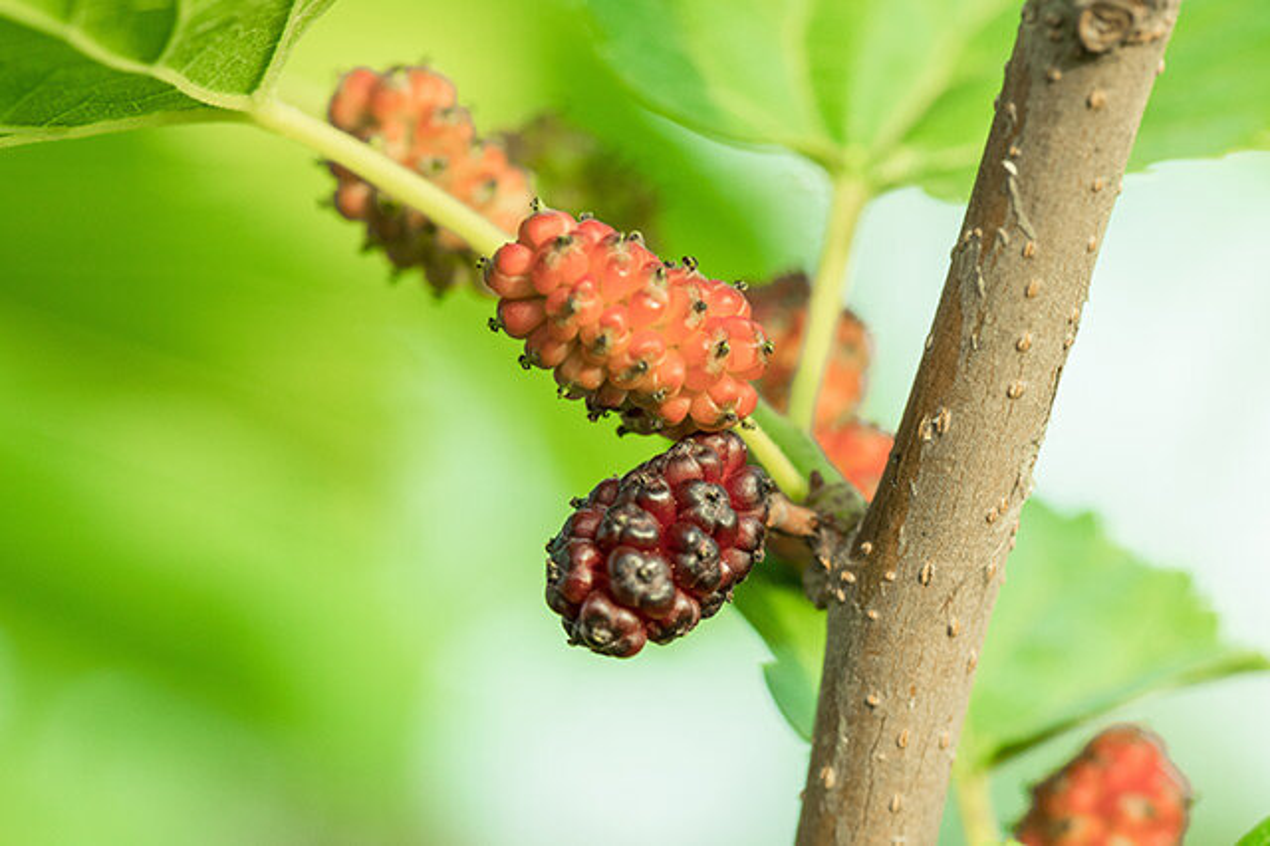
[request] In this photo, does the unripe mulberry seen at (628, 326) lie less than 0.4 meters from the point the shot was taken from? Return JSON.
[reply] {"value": true}
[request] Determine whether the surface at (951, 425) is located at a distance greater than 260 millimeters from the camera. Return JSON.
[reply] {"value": false}
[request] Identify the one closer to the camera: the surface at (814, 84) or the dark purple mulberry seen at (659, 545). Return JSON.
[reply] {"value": "dark purple mulberry seen at (659, 545)"}
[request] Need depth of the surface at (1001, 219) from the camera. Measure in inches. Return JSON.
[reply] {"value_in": 5.7}
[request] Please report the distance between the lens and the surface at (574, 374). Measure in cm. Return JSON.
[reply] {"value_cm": 15.4}
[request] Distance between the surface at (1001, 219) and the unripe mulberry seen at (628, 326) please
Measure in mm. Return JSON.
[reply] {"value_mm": 28}
